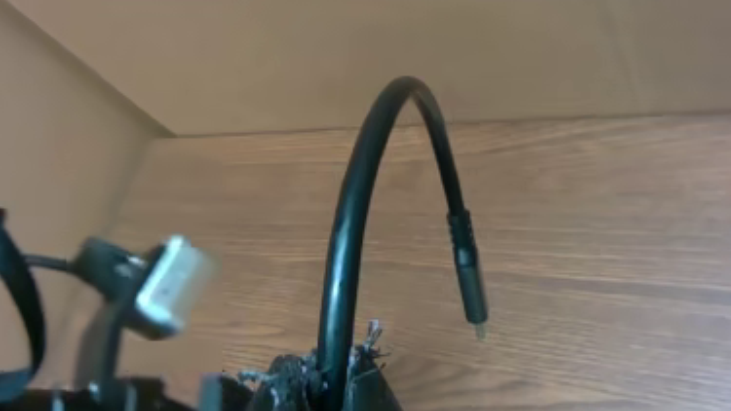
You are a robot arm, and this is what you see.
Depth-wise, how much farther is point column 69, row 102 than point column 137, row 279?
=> My estimate is 23.3 inches.
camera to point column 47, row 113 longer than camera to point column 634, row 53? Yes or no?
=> Yes.
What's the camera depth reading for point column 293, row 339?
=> About 26.8 inches from the camera.
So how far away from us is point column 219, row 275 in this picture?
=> 30.7 inches.
